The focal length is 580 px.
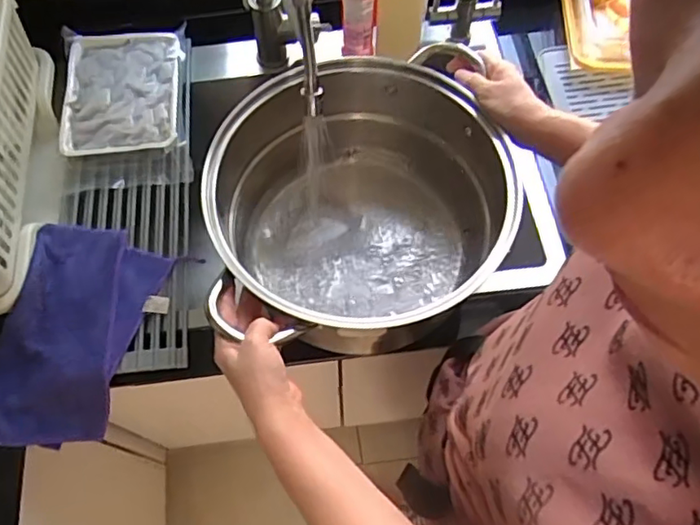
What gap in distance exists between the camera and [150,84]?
815 millimetres

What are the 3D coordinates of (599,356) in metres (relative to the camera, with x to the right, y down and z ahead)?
(0.122, 0.046, 0.292)

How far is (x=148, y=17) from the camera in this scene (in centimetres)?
92.3

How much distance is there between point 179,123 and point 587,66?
57.9 cm

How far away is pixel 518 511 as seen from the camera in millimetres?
258

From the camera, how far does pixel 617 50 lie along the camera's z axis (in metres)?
0.848

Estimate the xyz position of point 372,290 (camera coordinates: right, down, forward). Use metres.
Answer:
(0.026, 0.034, 0.711)

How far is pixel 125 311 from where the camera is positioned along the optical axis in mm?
682

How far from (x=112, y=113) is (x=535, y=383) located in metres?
0.690

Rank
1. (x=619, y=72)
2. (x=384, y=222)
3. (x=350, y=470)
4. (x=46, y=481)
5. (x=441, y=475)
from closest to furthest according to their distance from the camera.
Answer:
(x=350, y=470) → (x=441, y=475) → (x=384, y=222) → (x=619, y=72) → (x=46, y=481)

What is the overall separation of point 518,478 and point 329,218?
20.44 inches

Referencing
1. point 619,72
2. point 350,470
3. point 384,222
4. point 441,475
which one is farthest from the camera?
point 619,72

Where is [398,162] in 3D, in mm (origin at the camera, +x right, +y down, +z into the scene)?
(64, -134, 785)

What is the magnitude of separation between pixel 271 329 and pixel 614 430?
330 mm

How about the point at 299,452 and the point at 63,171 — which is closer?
the point at 299,452

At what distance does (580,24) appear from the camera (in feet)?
2.856

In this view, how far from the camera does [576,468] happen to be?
251 millimetres

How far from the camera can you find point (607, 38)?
845 millimetres

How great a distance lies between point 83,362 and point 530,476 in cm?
55.0

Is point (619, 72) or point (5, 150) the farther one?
point (619, 72)

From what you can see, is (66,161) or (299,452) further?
(66,161)

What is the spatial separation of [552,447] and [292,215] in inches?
20.60

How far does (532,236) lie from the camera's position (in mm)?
727
